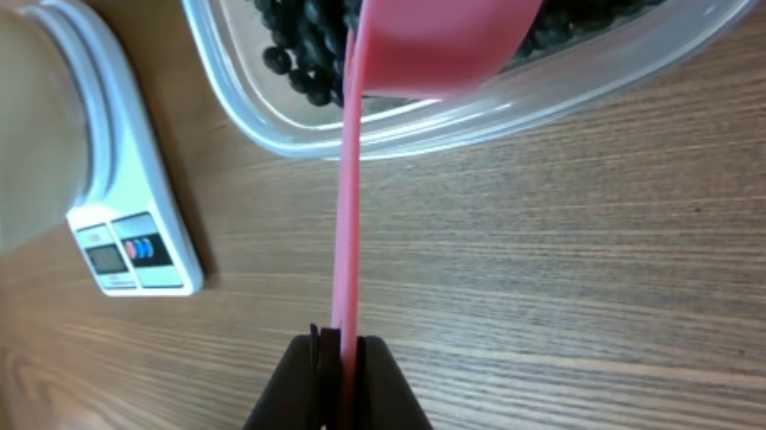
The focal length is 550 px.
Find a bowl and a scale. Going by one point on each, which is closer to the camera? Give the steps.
Bowl: pixel (540, 90), depth ≈ 11.6 cm
Scale: pixel (124, 220), depth ≈ 37.7 cm
Comparison: 11.6 < 37.7
Answer: bowl
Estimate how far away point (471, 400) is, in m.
0.240
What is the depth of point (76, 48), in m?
0.334
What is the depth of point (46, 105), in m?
0.307
